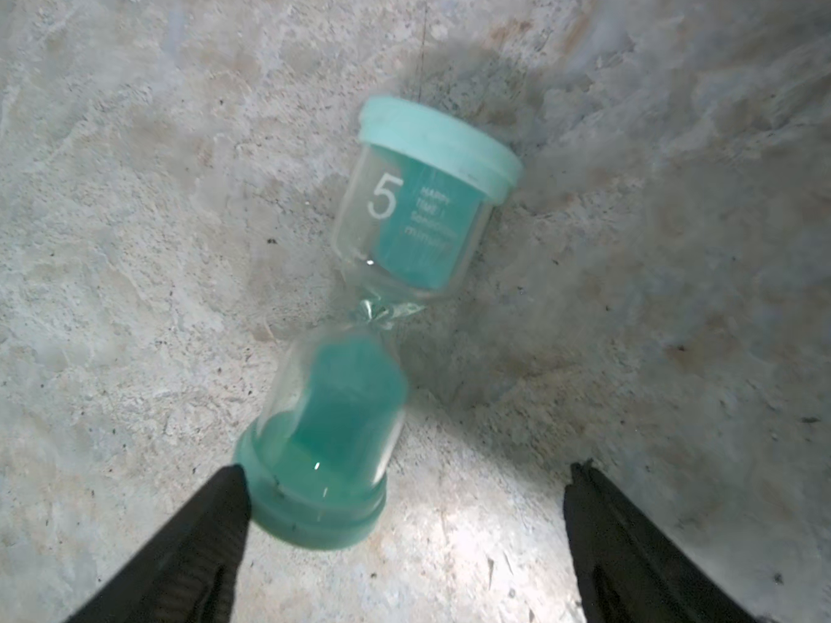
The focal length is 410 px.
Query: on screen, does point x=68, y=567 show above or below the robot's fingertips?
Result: below
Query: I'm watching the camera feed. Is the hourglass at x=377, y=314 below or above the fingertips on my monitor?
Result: above
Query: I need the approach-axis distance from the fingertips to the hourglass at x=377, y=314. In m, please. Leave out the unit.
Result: 0.048
